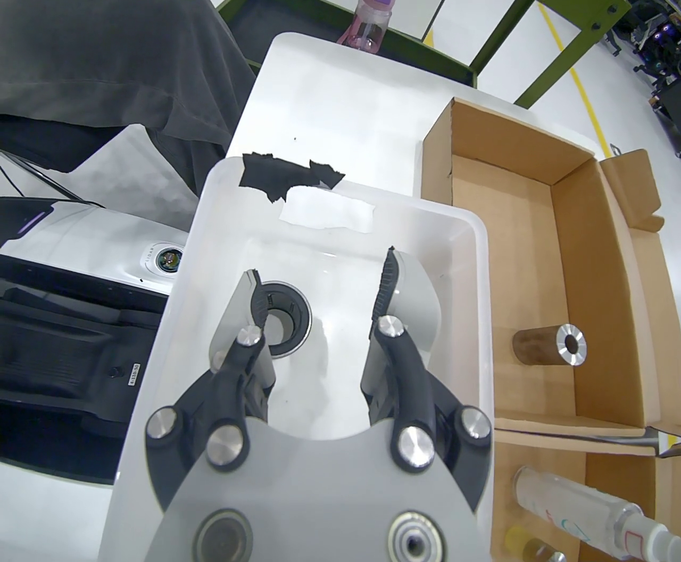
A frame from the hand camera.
Roughly how much farther back than the surface at 285,193 is the dark cloth @ 107,69? (in m) Leave out the unit. 0.118
Guess how far the metal cylinder @ 550,346 is from the lens. (in m) Leave out the unit. 0.231
Locate any tray and estimate the distance from the camera (m). 213,186, 0.161 metres
